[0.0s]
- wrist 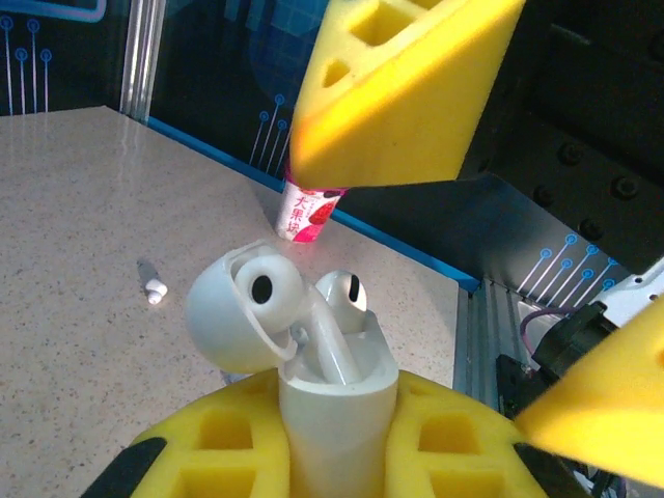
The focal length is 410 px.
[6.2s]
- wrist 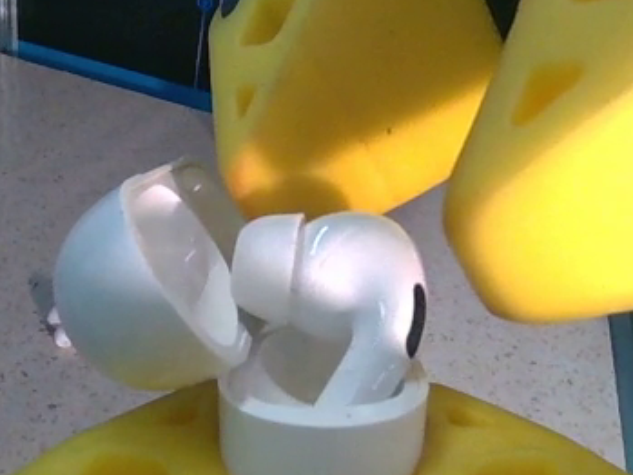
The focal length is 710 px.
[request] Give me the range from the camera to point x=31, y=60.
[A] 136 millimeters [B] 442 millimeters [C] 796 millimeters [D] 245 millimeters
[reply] C
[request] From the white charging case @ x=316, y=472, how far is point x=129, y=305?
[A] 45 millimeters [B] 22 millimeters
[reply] B
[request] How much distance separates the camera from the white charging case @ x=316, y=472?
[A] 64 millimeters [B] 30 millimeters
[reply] A
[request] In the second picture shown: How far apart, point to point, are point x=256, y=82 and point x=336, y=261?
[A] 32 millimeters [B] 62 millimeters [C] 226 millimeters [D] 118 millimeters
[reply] A
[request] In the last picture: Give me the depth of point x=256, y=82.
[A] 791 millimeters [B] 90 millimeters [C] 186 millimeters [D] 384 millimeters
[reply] B
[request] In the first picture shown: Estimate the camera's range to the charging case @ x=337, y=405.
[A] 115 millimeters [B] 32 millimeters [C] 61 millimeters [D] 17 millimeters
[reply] C
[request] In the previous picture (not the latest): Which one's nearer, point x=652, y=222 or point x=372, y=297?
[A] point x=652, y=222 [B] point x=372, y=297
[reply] A
